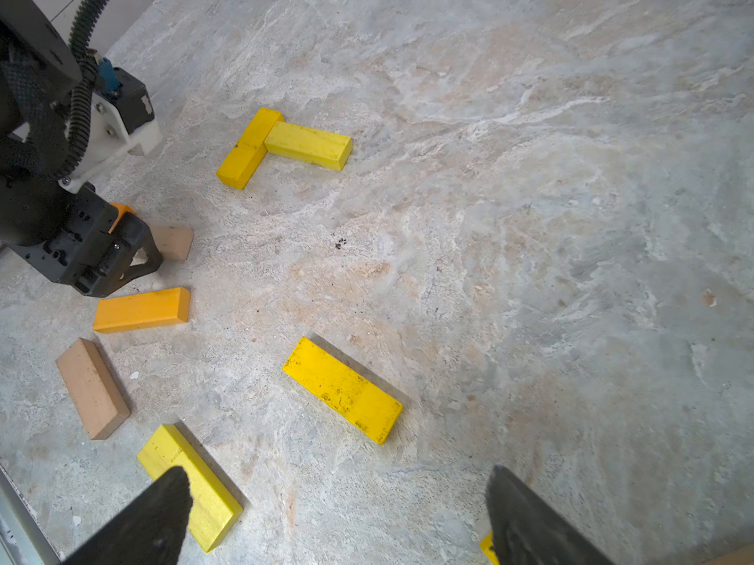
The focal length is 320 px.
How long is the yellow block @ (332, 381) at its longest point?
9.0 centimetres

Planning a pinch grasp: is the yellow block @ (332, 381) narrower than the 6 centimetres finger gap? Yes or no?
yes

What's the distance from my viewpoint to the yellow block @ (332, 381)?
23.8 centimetres

